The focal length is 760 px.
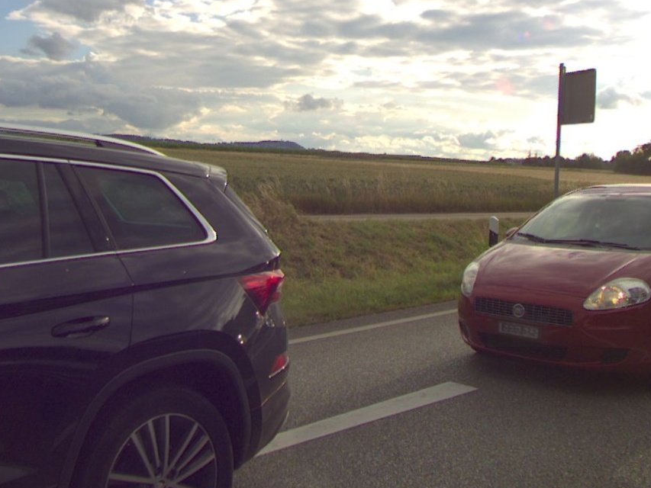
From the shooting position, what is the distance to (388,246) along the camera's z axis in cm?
1508

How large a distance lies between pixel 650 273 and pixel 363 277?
6.80m

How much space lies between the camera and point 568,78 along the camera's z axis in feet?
51.1

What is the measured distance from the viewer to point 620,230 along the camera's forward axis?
7.74 meters

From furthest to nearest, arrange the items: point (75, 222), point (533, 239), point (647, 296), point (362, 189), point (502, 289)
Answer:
point (362, 189), point (533, 239), point (502, 289), point (647, 296), point (75, 222)

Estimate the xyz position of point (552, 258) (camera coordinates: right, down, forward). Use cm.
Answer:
(171, 9, 616)

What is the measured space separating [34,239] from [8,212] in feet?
1.29

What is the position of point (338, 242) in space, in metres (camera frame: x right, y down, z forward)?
(0.21, -0.05, 14.56)

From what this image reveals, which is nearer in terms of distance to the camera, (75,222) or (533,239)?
(75,222)

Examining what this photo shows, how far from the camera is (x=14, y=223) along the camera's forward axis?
102 inches

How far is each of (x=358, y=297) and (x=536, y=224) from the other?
291cm

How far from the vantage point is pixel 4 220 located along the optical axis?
9.11ft

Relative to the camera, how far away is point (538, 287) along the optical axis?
19.2 ft

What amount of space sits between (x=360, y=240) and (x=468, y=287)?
854 cm

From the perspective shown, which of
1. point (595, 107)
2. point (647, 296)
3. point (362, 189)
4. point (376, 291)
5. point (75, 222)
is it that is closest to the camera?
point (75, 222)

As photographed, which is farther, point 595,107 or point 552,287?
point 595,107

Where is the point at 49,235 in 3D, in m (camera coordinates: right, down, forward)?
(-0.98, -0.02, 2.58)

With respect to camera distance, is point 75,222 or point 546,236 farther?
point 546,236

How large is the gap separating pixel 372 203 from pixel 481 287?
52.3 ft

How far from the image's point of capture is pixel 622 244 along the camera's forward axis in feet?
20.6

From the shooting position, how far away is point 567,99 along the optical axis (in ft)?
51.6

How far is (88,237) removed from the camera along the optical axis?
2.67 metres

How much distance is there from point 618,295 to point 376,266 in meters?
8.41
